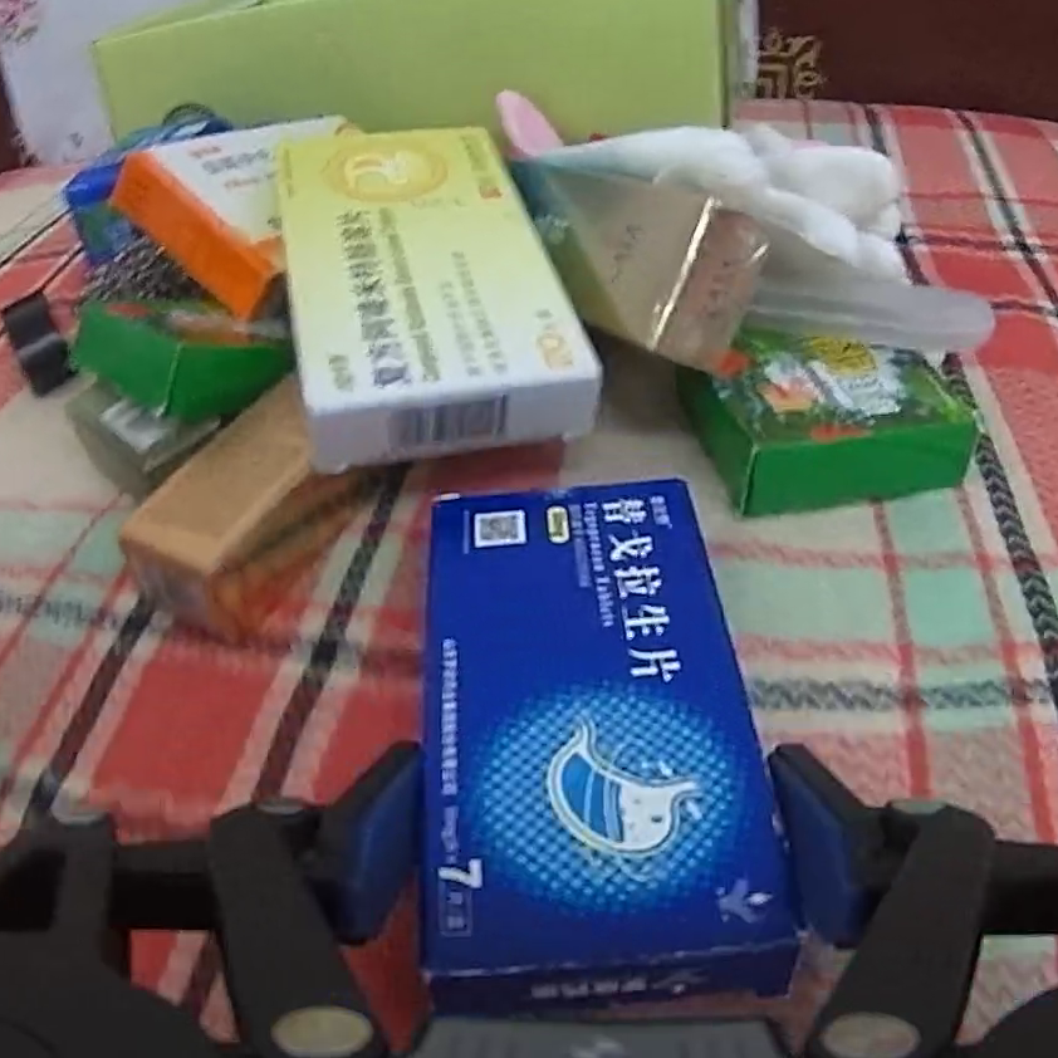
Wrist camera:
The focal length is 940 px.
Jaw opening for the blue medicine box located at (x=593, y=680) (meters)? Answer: 0.049 m
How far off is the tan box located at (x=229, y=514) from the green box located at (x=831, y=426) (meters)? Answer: 0.137 m
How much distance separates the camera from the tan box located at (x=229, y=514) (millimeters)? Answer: 191 mm
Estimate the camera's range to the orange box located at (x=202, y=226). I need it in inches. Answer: 9.4 in
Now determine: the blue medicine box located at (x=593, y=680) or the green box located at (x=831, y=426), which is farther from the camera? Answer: the green box
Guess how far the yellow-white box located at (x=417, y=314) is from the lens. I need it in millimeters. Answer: 208 mm
